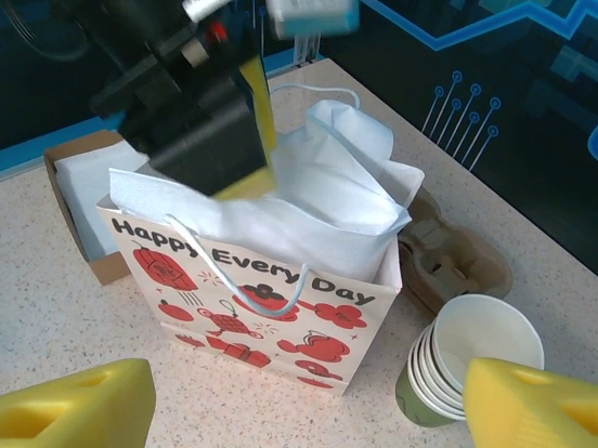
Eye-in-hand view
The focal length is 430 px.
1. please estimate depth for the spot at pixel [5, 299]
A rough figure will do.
About 51 cm
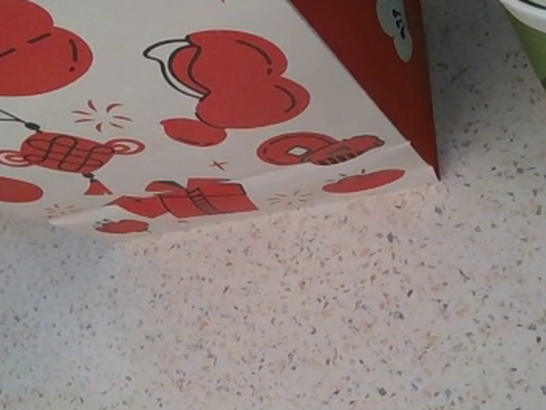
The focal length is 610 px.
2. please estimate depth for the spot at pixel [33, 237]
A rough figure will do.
About 43 cm
